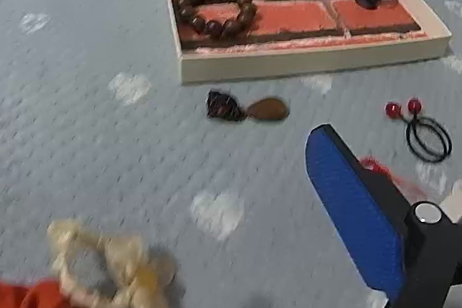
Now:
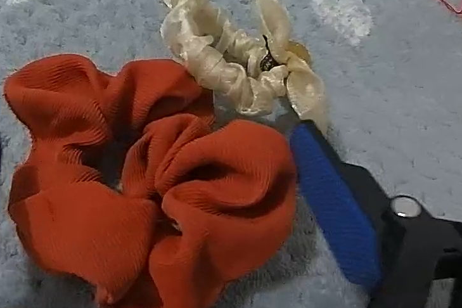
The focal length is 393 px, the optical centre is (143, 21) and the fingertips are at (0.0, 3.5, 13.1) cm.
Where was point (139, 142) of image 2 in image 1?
out of view
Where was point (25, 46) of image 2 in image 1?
out of view
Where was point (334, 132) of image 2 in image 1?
out of view
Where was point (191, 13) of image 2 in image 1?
[69, 258]
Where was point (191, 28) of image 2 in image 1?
[67, 271]
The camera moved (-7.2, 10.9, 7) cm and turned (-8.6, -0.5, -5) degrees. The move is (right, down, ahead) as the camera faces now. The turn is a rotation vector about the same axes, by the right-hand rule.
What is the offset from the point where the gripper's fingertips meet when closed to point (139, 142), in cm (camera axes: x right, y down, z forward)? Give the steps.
Match in image 1: out of view, so can't triangulate
Depth by eye ≈ 12.6 cm
Right of the camera = (x - centre x) × depth / focal length = (139 - 143) × 12.6 / 393 = -0.1 cm
Down from the camera = (y - centre y) × depth / focal length = (142 - 21) × 12.6 / 393 = 3.9 cm
From the fingertips = (right, down, depth) - fingertips = (-0.1, 3.9, 12.6) - (0.0, 3.5, 13.1) = (-0.1, 0.4, -0.5) cm
Between the fingers? yes
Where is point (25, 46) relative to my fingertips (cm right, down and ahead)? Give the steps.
Match in image 1: out of view, so can't triangulate
Depth by eye ≈ 18.3 cm
Right of the camera ≈ -5.7 cm
Down from the camera ≈ 1.2 cm
From the fingertips = (right, down, depth) - fingertips = (-5.7, 1.2, 18.3) - (0.0, 3.5, 13.1) = (-5.7, -2.3, 5.2) cm
Between the fingers? no
